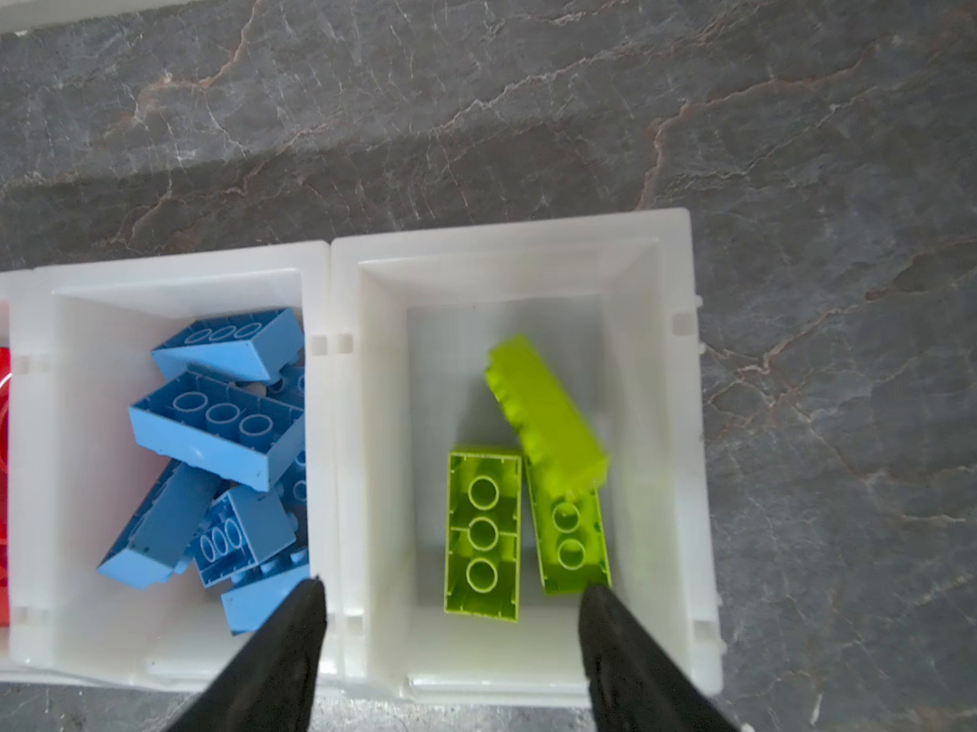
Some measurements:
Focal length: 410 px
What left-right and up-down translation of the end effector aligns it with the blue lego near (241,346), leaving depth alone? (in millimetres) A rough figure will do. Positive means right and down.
-90, -14

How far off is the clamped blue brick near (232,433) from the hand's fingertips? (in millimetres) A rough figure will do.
127

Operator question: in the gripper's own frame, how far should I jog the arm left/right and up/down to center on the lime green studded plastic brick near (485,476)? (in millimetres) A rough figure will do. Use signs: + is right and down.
14, 29

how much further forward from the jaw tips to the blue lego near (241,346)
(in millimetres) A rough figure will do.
102

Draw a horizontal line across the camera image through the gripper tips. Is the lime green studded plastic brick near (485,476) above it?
yes

